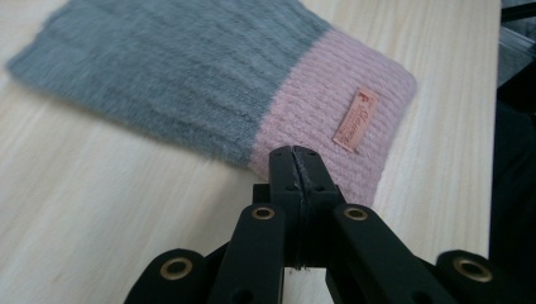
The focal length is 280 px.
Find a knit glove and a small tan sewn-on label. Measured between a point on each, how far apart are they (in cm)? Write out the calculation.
Knit glove: pixel (233, 76), depth ≈ 13.2 cm
Small tan sewn-on label: pixel (358, 118), depth ≈ 13.9 cm
Difference across the image ≈ 6.5 cm
Depth difference = 13.9 - 13.2 = 0.7 cm
Total distance = √(difference across the image² + depth difference²) = √(6.5² + 0.7²) = 6.5 cm
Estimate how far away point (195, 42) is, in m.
0.132
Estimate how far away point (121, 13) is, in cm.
13.1
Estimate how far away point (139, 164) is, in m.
0.114
